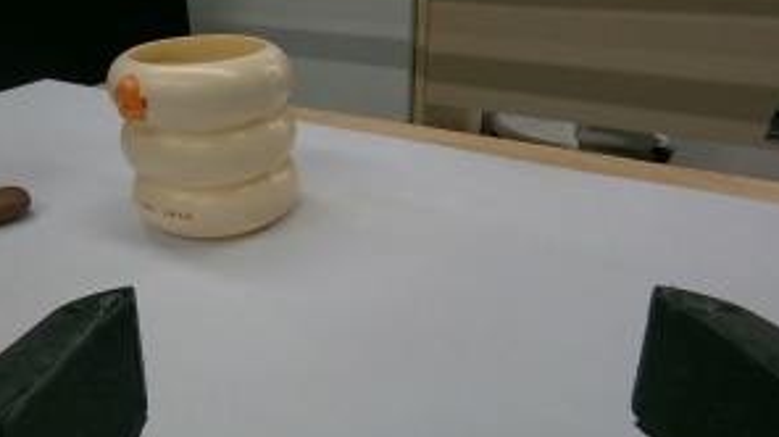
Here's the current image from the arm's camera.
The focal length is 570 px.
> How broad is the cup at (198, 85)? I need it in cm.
Approximately 9.5 centimeters.
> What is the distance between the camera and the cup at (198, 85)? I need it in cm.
The camera is 28.7 centimeters from the cup at (198, 85).
